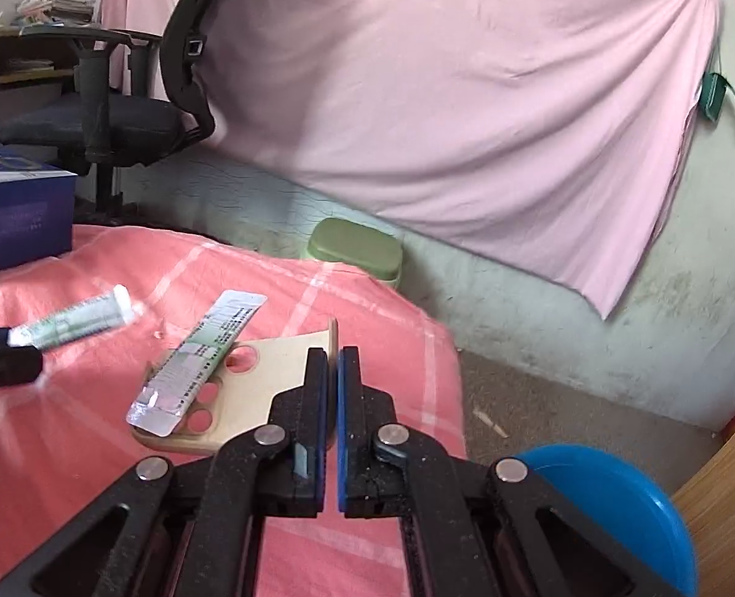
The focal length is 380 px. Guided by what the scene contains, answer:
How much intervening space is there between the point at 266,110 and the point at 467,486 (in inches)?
41.81

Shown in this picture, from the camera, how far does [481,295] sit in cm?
112.2

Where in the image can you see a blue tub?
(627, 507)

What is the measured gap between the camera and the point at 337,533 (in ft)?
0.473

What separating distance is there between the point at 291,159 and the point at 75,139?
1.935ft

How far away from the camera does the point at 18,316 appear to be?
0.546 feet

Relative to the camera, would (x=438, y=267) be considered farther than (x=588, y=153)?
Yes

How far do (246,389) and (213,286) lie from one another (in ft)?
0.552

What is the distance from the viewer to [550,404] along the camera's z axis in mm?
1111

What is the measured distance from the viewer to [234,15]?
0.793m

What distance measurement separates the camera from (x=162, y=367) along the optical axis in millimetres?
126

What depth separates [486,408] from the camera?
3.387 ft

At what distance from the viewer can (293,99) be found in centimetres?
90.1

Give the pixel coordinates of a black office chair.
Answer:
(133, 107)

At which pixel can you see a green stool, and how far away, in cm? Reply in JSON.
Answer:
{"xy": [355, 249], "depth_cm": 90.1}

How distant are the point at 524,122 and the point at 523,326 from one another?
626 mm

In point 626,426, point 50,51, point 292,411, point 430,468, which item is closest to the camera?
point 430,468

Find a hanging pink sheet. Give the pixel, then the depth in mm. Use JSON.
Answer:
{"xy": [430, 77], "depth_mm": 822}

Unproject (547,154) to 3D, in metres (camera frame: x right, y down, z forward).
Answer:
(0.469, -0.355, 0.841)

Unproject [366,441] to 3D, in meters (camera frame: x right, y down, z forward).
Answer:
(0.000, 0.033, 0.083)

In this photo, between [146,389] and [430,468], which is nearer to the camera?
[430,468]
